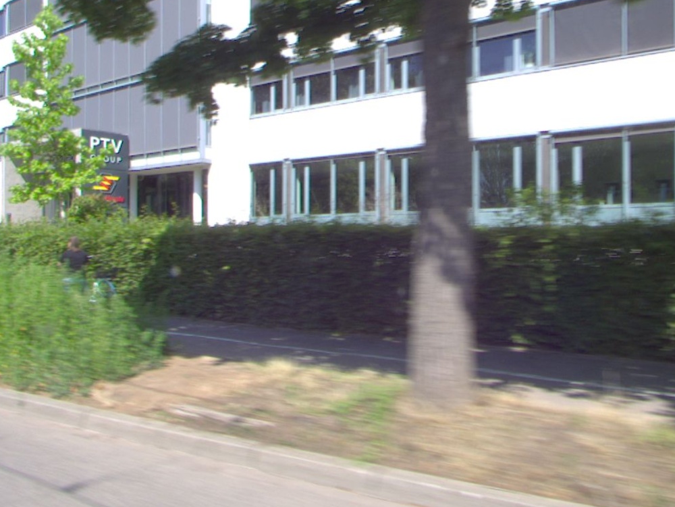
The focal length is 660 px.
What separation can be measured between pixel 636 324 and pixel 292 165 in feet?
51.8

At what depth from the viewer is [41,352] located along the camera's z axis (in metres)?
7.33

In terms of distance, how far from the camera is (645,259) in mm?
7370

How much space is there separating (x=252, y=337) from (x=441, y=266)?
5.62 meters

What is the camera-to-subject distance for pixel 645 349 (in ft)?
24.9

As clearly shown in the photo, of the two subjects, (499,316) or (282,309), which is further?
(282,309)

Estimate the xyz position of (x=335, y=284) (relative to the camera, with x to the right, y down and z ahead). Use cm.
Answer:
(-2, 47, 1047)

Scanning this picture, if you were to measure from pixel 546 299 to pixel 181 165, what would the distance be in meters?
20.3

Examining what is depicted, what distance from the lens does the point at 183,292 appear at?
13.0 m

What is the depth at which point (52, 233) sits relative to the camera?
15966 mm

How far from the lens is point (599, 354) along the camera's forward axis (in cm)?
787

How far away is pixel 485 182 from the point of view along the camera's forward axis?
23207mm

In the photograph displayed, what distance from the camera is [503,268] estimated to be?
28.2 ft

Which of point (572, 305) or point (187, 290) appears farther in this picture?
point (187, 290)

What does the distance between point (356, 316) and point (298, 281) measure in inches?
44.3

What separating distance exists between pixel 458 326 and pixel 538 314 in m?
3.75

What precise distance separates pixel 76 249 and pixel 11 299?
4566 millimetres

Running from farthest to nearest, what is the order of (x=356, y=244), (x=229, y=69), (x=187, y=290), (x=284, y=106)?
(x=284, y=106), (x=187, y=290), (x=356, y=244), (x=229, y=69)

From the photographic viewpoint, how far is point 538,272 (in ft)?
28.0

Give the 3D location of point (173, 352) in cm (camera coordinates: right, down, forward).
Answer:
(-196, 113, 813)

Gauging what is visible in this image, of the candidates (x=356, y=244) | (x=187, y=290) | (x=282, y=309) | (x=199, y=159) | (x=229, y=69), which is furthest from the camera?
(x=199, y=159)

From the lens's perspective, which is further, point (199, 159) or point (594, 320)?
point (199, 159)

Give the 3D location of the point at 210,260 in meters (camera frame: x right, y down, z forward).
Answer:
(-2.31, 0.11, 12.31)
